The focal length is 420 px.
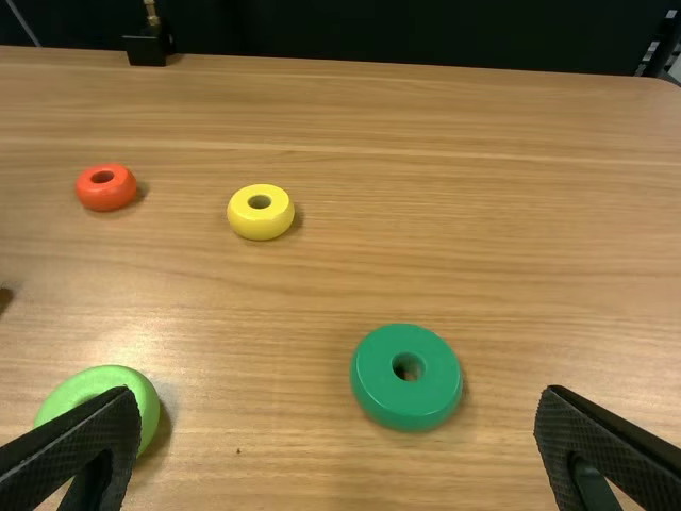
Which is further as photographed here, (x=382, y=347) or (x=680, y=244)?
(x=680, y=244)

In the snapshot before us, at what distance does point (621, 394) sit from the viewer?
8.88 inches

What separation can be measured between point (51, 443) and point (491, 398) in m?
0.207

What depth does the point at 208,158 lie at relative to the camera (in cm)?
37.5

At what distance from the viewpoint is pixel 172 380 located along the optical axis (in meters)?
0.221

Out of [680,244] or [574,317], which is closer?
[574,317]

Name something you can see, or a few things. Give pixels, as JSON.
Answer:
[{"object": "dark green ring", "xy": [387, 402]}]

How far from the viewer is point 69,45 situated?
564 mm

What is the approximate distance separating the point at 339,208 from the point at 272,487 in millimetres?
207

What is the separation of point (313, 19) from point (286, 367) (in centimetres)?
50.1

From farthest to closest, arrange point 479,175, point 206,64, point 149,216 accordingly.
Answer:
point 206,64
point 479,175
point 149,216

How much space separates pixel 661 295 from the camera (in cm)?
27.8

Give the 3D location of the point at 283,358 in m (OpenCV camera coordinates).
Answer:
(-0.028, 0.057, 0.234)

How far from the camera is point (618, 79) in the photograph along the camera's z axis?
0.542m

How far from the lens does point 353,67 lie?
1.764 ft

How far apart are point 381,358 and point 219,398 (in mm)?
87

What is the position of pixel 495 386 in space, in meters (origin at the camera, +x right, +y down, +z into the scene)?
(0.089, 0.071, 0.226)

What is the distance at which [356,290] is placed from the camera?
27.1 cm
